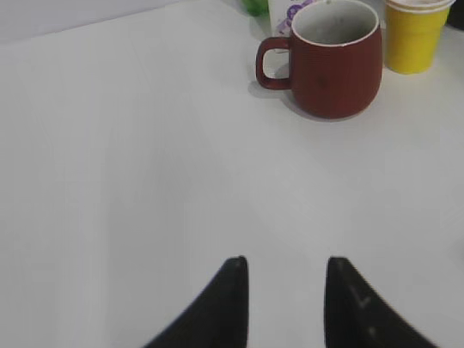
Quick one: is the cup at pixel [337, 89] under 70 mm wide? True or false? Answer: False
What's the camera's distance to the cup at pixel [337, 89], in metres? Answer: 0.380 m
